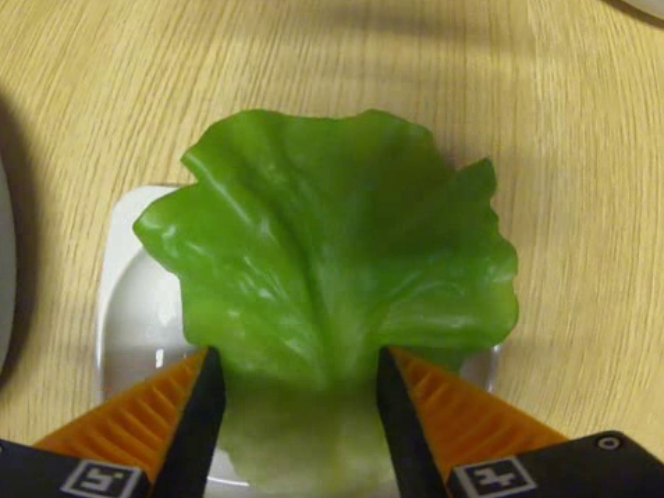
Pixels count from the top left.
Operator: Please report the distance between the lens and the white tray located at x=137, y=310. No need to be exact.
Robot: Approximately 15 centimeters.
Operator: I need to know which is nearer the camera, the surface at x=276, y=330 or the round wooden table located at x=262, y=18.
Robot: The nearer one is the surface at x=276, y=330.
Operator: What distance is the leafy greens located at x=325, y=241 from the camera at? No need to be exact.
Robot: I'd estimate 14 centimeters.
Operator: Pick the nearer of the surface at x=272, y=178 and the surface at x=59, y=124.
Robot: The surface at x=272, y=178, by the look of it.
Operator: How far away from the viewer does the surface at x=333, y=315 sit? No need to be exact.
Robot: Its depth is about 14 centimeters.
